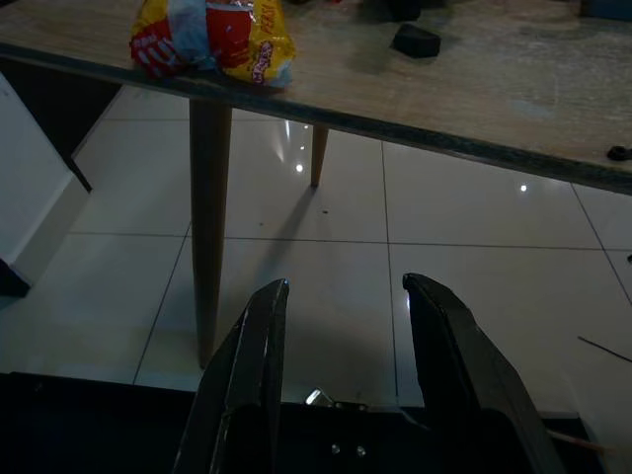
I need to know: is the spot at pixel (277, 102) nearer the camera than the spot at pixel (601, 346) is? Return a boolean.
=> true
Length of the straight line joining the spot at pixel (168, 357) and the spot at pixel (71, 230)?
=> Roughly 0.510 metres.
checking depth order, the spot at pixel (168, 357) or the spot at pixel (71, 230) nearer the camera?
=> The spot at pixel (168, 357).
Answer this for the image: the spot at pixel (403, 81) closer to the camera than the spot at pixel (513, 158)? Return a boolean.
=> false
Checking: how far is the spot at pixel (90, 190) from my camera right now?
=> Depth: 1.201 metres.
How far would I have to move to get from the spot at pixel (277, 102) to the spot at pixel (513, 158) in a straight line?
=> Roughly 0.136 metres.
